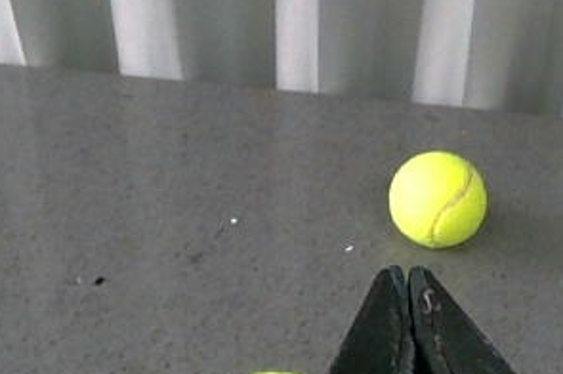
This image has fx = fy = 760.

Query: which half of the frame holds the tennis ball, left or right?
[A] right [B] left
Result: A
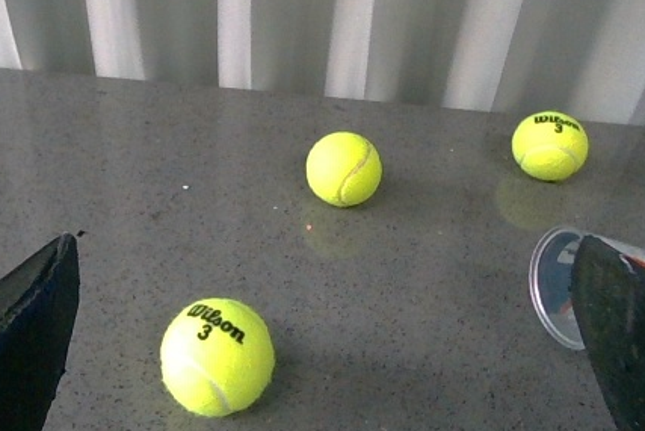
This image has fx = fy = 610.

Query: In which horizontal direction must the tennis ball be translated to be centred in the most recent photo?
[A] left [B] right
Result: B
